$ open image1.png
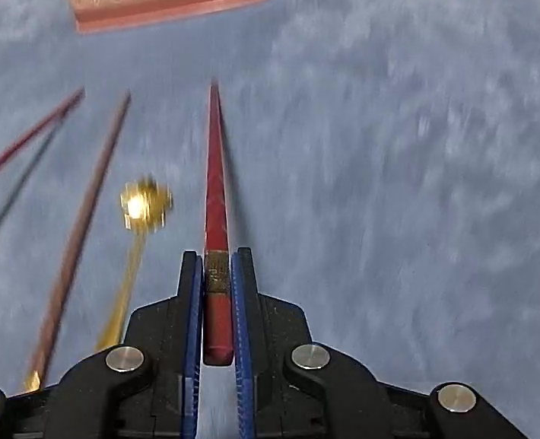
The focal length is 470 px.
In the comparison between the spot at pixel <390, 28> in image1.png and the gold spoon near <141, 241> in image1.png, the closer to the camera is the gold spoon near <141, 241> in image1.png.
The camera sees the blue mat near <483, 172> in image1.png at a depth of 23.4 cm.
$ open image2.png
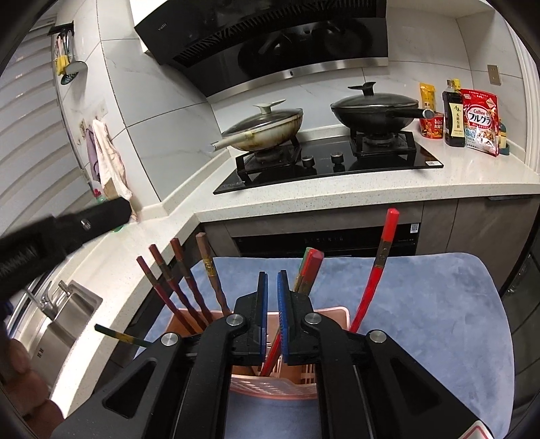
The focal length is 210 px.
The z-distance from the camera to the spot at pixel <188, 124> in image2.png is 80.7 cm.
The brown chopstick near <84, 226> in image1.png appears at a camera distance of 24.9 cm.
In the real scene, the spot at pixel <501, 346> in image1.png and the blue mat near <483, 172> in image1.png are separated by 9.6 cm, point to point.
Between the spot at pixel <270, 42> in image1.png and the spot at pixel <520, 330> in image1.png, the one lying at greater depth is the spot at pixel <270, 42> in image1.png.
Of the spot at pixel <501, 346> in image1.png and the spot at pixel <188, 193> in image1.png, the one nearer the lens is the spot at pixel <501, 346> in image1.png.
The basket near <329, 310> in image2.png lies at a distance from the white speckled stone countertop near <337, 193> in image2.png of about 37.0 cm.
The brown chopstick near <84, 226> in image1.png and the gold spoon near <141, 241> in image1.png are 3.8 cm apart.
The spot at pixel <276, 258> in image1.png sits 22.5 cm from the camera.
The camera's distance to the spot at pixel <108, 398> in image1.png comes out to 6.5 cm.
